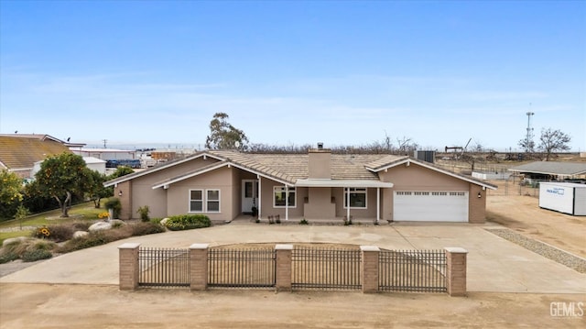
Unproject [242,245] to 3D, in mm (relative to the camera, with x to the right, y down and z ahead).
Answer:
(-2159, 3423, 18141)

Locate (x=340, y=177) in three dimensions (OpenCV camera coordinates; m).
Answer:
(2.92, 0.79, 26.44)

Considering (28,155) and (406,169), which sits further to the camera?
(28,155)

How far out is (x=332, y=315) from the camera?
10430 mm

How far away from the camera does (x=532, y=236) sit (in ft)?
70.6

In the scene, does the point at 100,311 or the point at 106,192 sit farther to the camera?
the point at 106,192

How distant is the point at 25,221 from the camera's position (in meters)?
24.1

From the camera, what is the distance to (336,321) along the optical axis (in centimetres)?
1012

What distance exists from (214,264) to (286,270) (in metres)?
3.08

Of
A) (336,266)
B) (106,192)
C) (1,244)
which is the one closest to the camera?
(336,266)

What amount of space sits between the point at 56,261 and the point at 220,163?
34.1ft

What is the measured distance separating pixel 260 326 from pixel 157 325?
2351 mm

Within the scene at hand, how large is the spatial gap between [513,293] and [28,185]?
26.1 metres

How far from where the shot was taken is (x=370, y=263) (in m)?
12.0

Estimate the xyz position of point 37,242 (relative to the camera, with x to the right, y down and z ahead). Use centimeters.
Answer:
(-995, 304, 1666)

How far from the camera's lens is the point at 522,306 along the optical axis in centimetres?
1127

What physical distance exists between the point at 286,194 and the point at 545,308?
15959mm

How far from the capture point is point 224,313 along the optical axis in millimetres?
10484

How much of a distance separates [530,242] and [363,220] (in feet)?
28.3

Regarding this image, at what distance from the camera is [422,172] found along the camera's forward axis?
25172 millimetres

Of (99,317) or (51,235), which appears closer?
(99,317)

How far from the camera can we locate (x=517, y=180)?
2253 inches

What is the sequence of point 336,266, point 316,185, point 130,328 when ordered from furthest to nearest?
point 316,185 → point 336,266 → point 130,328
